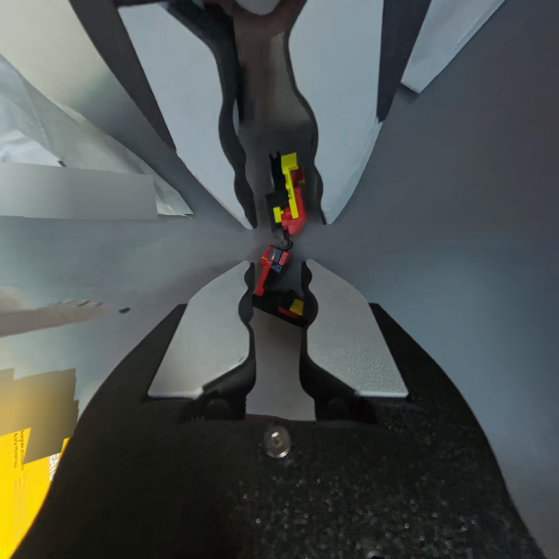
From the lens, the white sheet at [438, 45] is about 127 mm away.
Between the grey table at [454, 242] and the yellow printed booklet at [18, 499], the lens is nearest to the grey table.
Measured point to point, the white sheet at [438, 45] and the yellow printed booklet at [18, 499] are 371 mm apart.
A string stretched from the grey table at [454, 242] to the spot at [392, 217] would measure 35 mm.
